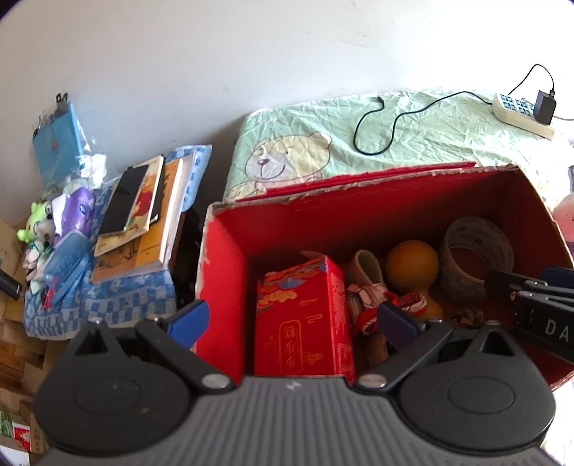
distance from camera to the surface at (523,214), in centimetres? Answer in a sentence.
The estimated depth of the surface at (523,214) from the camera is 18.5cm.
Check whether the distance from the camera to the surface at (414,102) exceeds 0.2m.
Yep
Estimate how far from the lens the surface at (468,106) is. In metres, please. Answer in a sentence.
The surface at (468,106) has a depth from the camera of 0.448m.
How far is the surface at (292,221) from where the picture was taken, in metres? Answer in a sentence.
The range from the camera to the surface at (292,221) is 0.233m.
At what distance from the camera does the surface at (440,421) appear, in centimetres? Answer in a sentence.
From where the picture was taken, the surface at (440,421) is about 4.1cm away.
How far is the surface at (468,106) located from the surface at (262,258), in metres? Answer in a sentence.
From the surface at (468,106) to the surface at (262,258) it is 0.547m.
